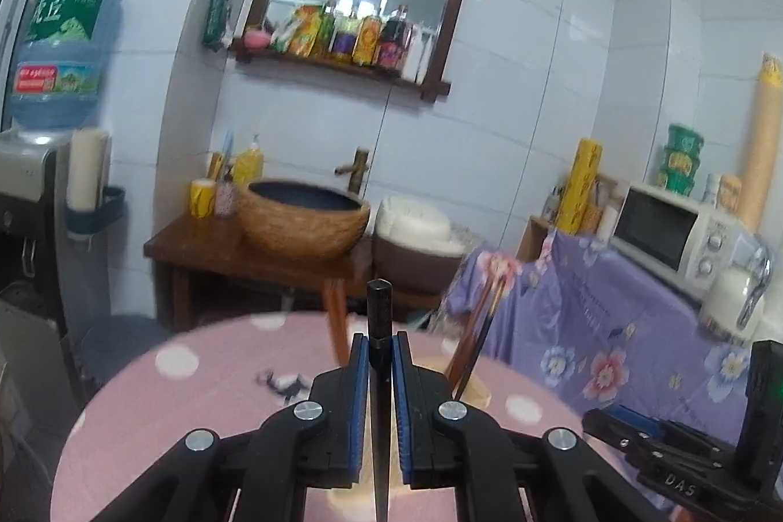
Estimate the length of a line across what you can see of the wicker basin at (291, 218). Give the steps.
Real size ≈ 34.3 cm
Edge pixels: (237, 208), (362, 233)
Size in pixels = √((362 − 237)² + (233 − 208)²) = 127 px
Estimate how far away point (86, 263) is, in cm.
68.5
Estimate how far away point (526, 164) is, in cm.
129.8
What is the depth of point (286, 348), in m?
0.552
